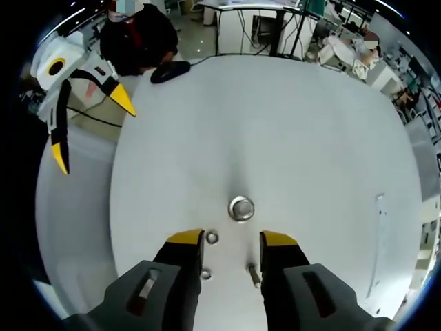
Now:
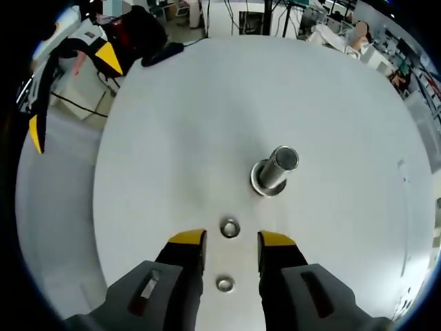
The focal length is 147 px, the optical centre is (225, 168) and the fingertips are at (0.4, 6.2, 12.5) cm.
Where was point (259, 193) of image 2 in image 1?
[233, 217]
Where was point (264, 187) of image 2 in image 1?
[237, 215]
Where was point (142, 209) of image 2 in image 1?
[152, 216]
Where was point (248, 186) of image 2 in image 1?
[228, 209]
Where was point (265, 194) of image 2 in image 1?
[237, 219]
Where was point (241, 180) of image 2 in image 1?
[224, 203]
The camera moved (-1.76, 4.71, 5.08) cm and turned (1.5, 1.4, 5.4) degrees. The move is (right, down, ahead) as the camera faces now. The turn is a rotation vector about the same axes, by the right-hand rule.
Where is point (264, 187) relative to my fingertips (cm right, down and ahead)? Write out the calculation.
Match in image 1: (237, 215)
Lens distortion: small
Corrected for the turn = (237, 215) rotated by (-1.5, -1.4, -5.4) degrees = (238, 218)
Parallax in y = 218 - 187 = 31 px
Pixels from centre = 218 - 168 = 50 px
Depth = (focal length * move down - pixels from centre * move ahead) / parallax = (147 * 4.71 - 50 * 5.08) / 31 = (692.37 - 254) / 31 = 438.37 / 31 = 14.1 cm
Right of the camera = (x - centre x) * depth / focal length = (264 - 225) * 14.1 / 147 = 3.7 cm
Down from the camera = (y - centre y) * depth / focal length = (187 - 168) * 14.1 / 147 = 1.8 cm
Offset = (right, down, depth) - fingertips = (3.7, 1.8, 14.1) - (0.4, 6.2, 12.5) = (3.3, -4.4, 1.6) cm
Between the fingers? no
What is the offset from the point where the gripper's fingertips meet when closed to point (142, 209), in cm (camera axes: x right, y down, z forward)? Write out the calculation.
Match in image 1: (152, 216)
Lens distortion: too large to triangulate
Depth ≈ 14.7 cm
Right of the camera ≈ -9.7 cm
Down from the camera ≈ 4.8 cm
Offset = (right, down, depth) - fingertips = (-9.7, 4.8, 14.7) - (0.4, 6.2, 12.5) = (-10.1, -1.4, 2.2) cm
Between the fingers? no
